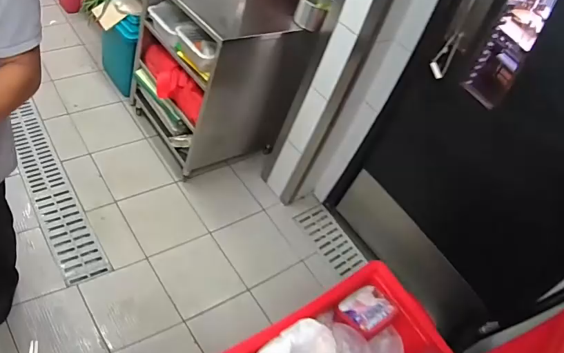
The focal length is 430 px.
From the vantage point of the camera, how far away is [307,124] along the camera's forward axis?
1.757 metres

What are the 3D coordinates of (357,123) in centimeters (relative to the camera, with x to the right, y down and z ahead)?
(31.4, -21.1, 172.8)

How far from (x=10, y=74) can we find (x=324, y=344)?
0.958 m

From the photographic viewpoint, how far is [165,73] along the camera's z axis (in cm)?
164.6

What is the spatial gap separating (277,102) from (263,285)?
815mm

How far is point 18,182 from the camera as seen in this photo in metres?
1.566

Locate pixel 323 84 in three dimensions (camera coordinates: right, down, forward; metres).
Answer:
(0.166, -0.349, 1.618)

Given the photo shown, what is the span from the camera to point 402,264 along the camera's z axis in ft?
6.515

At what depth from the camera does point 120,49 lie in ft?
6.290

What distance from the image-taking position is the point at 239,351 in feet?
3.260

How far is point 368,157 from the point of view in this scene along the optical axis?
6.176ft

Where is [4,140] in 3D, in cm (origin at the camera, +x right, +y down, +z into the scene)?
(-58.4, -7.3, 76.0)

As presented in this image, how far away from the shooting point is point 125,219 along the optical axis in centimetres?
166.7

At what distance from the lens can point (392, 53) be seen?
1.492 metres
